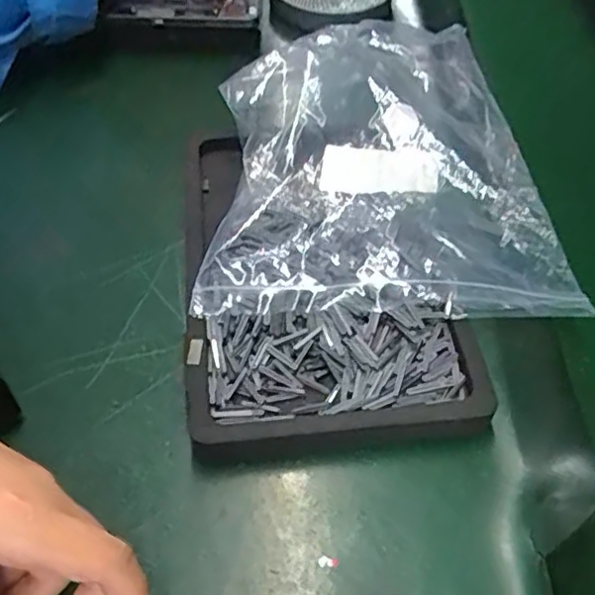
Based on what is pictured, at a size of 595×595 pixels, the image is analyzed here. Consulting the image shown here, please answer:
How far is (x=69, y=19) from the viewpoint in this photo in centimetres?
49.7

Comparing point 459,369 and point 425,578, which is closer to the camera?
point 425,578

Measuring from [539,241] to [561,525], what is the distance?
180 mm

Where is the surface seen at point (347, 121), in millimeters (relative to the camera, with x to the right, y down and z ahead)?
(35, -120, 448)

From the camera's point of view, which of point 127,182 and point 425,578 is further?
point 127,182

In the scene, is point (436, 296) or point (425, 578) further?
point (436, 296)

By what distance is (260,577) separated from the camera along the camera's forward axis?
0.277m

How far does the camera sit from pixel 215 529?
0.291 m

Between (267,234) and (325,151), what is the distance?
0.091 metres

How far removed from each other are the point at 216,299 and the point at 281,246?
0.179 ft

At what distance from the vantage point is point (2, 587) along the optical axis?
0.263 meters

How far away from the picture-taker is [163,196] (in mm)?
436

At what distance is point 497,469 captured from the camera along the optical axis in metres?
0.307

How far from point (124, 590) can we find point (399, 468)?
0.144 metres

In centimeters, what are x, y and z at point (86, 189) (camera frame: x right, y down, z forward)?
(-14.3, -7.2, 44.7)

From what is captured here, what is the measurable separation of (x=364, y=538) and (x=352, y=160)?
253 millimetres

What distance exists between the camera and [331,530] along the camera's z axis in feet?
0.948

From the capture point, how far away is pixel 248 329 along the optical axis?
0.345 meters

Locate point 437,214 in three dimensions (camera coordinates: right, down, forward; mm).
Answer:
(86, -51, 393)

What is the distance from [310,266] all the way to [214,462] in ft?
0.406

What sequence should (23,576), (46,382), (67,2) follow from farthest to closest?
(67,2)
(46,382)
(23,576)

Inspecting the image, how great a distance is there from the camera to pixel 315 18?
1.812 feet

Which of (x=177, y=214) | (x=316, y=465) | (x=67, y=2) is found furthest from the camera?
(x=67, y=2)
